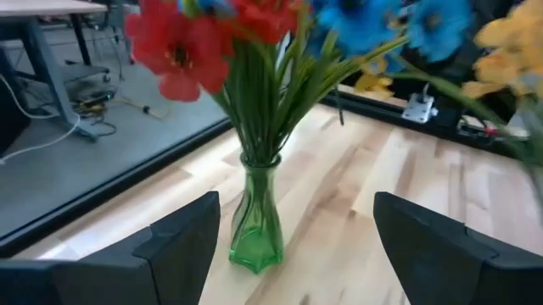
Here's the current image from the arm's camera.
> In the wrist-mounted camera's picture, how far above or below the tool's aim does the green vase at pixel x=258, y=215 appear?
9.1 centimetres down.
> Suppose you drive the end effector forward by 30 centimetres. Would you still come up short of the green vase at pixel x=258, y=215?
No.
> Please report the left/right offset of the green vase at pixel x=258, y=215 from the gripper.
2.6 centimetres left.
